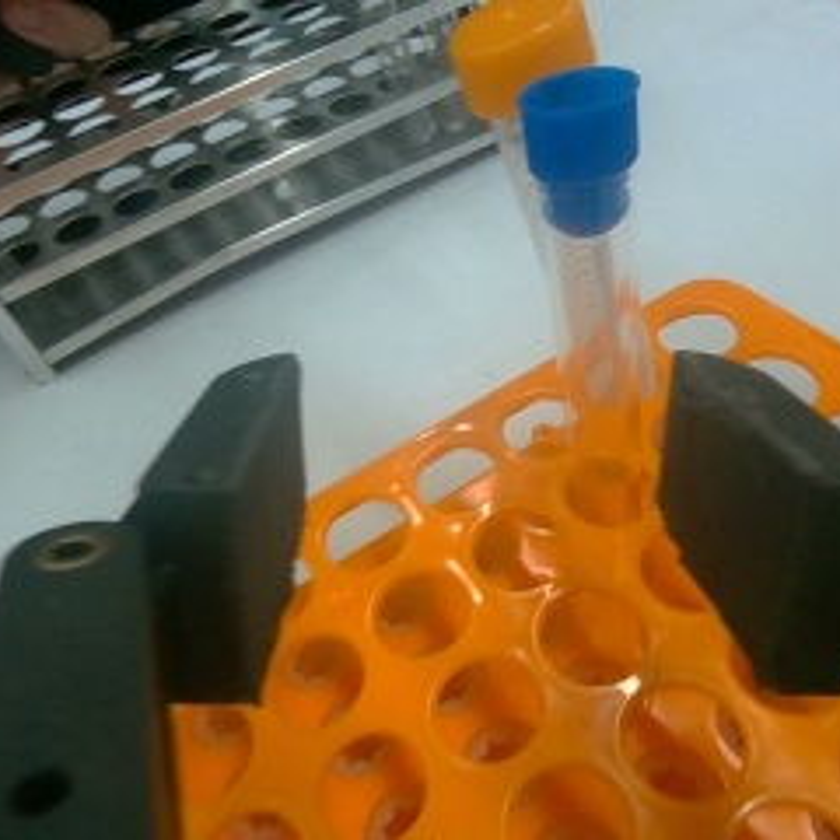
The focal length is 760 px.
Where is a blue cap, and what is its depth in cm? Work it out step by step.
Position in the image: (575, 106)
Edge pixels: (581, 71), (581, 236)
Size in pixels = 236 - 71 = 165 px
Actual size ≈ 2.3 cm
Depth = focal length · actual size / size in pixels = 760 · 2.3 / 165 = 10.6 cm
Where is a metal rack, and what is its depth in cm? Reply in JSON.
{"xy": [103, 222], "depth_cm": 27.9}
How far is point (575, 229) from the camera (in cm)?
11.2
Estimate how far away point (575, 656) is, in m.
0.134
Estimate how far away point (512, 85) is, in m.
0.112
